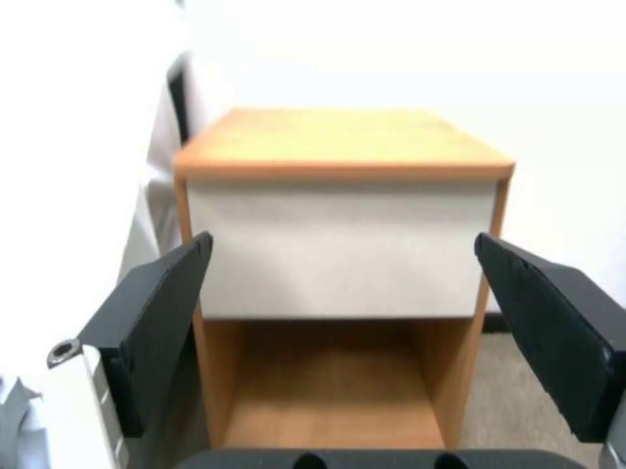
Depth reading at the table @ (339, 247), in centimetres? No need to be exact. 38
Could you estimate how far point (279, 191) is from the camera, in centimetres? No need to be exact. 36
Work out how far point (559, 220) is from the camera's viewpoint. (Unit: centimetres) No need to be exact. 73
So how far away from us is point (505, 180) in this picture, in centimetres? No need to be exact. 35
